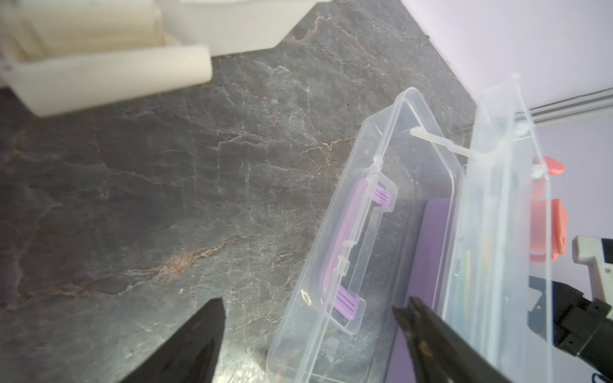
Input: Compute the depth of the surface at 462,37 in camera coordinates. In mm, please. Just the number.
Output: 407
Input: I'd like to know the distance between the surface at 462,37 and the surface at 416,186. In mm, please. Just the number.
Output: 318
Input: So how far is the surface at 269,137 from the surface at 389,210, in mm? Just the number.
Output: 171
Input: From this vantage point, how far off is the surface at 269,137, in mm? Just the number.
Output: 173
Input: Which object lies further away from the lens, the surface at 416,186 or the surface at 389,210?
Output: surface at 416,186
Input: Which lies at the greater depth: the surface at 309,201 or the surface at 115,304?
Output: surface at 309,201
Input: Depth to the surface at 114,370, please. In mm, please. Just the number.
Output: 111
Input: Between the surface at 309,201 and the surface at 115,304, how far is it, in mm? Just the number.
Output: 139
